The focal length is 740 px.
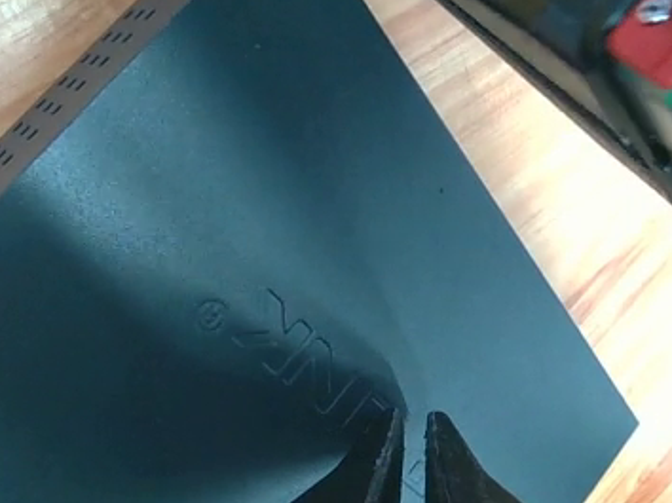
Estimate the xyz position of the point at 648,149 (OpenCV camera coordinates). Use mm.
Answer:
(33, -11, 78)

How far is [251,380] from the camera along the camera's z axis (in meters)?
0.132

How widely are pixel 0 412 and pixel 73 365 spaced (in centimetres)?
1.2

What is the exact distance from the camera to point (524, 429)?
0.176 metres

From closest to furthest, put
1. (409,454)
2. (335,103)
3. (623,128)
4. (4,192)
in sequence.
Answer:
(623,128), (4,192), (335,103), (409,454)

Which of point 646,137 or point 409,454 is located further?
point 409,454

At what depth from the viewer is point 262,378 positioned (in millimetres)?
133

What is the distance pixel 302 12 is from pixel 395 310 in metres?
0.057

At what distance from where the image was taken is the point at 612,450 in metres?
0.195

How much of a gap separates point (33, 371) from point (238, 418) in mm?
36

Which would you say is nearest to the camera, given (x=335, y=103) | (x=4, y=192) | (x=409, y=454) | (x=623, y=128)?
(x=623, y=128)

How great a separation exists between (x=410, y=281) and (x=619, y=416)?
8.8 centimetres

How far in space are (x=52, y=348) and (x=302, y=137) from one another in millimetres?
51

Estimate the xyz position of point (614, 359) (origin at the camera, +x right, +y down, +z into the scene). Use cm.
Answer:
(8.7, 3.4, 22.3)

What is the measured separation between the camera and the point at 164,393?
125 mm

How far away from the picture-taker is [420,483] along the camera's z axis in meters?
0.156

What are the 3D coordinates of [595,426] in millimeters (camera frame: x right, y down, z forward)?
(69, 47, 190)

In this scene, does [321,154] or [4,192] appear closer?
[4,192]

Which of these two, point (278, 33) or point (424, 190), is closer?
point (278, 33)

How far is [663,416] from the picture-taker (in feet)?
0.809

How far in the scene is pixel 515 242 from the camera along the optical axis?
161 millimetres

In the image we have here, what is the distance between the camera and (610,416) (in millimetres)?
192

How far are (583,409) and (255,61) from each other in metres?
0.124
